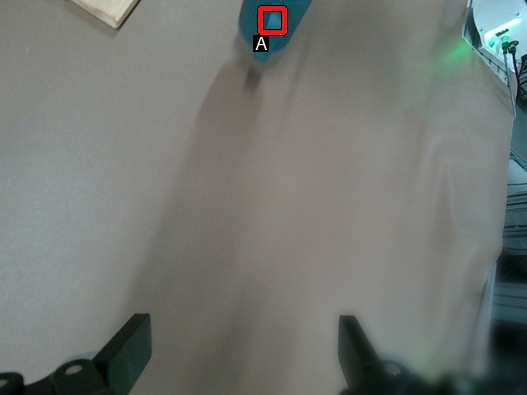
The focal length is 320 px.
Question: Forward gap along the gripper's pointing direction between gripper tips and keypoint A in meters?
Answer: About 0.243m.

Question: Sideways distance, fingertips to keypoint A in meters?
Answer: 0.017m to the right.

